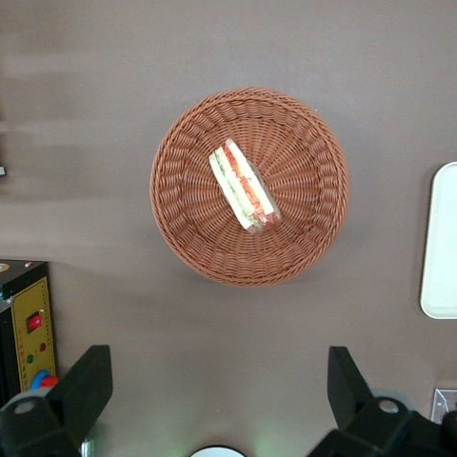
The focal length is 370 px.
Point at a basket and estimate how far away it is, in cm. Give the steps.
Pixel: (280, 133)
Endpoints: (180, 257), (320, 117)
Size in the image = √((320 - 180)² + (257 - 117)²) = 198 px
True size ≈ 29.1 cm
Depth = focal length × true size / size in the image = 370 × 29.1 / 198 = 54.4 cm
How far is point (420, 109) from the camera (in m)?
0.565
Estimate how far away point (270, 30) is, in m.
0.546
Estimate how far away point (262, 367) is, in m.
0.670
